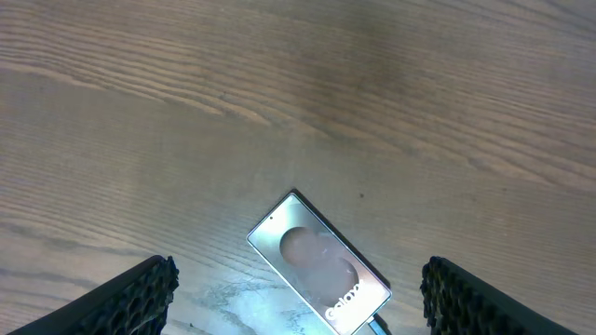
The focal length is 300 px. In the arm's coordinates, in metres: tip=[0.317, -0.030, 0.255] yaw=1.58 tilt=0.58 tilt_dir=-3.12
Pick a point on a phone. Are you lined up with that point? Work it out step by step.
Phone: pixel (294, 238)
Where the gripper would land: (299, 225)
Error right in the picture ≈ -0.006 m
Error up in the picture ≈ -0.016 m
Picture right, in the arm's axes = (cos(yaw), sin(yaw)) = (cos(1.58), sin(1.58)) = (-0.009, 1.000)
Picture up, in the arm's axes = (-sin(yaw), cos(yaw)) = (-1.000, -0.009)
Move = error right * picture right + error up * picture up = -0.006 * (-0.009, 1.000) + (-0.016) * (-1.000, -0.009) = (0.016, -0.006) m
Target = tip + move = (0.317, -0.030) + (0.016, -0.006) = (0.333, -0.036) m
Length of the move = sqrt(0.016^2 + (-0.006)^2) = 0.017 m
Lined up (within 0.02 m)? 0.017 < 0.02, so yes
